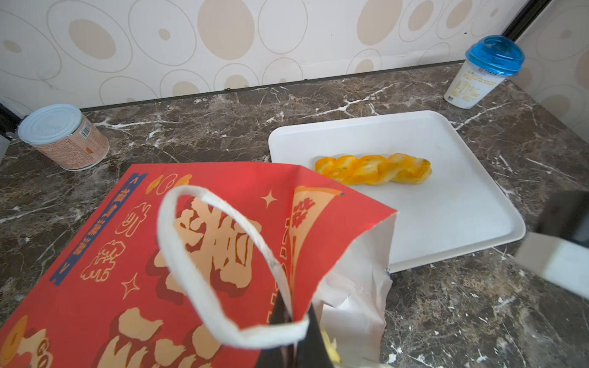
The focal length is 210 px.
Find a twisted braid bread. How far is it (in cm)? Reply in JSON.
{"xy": [372, 171], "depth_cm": 33.7}
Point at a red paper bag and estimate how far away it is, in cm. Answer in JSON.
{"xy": [127, 254], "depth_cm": 17.8}
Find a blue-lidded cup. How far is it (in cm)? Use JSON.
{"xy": [478, 73], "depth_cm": 41.0}
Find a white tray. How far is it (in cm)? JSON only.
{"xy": [446, 207], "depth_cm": 34.4}
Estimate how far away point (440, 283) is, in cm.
28.8
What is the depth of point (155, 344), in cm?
13.2
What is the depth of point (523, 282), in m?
0.296
